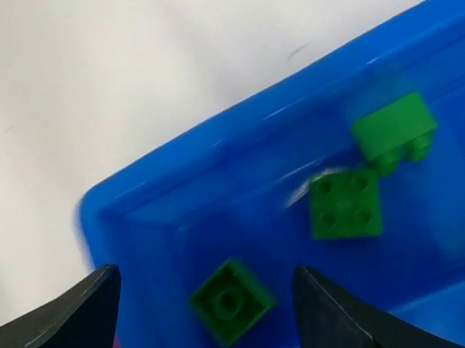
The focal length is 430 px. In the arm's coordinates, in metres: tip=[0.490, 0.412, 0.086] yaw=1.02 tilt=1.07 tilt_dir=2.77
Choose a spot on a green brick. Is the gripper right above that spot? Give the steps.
Green brick: pixel (233, 299)
Where the gripper would land: (248, 279)
Offset right in the picture: about -0.009 m
Offset up in the picture: about -0.009 m
Picture right, in the arm's axes = (cos(yaw), sin(yaw)) = (cos(1.02), sin(1.02)) = (0.523, 0.852)
Picture up, in the arm's axes = (-sin(yaw), cos(yaw)) = (-0.852, 0.523)
Move = offset right * picture right + offset up * picture up = -0.009 * (0.523, 0.852) + (-0.009) * (-0.852, 0.523) = (0.003, -0.012) m
Target = tip + move = (0.490, 0.412) + (0.003, -0.012) = (0.493, 0.400) m
Distance to move = sqrt(0.003^2 + (-0.012)^2) = 0.012 m
Lined up (within 0.02 m)? 0.012 < 0.02, so yes
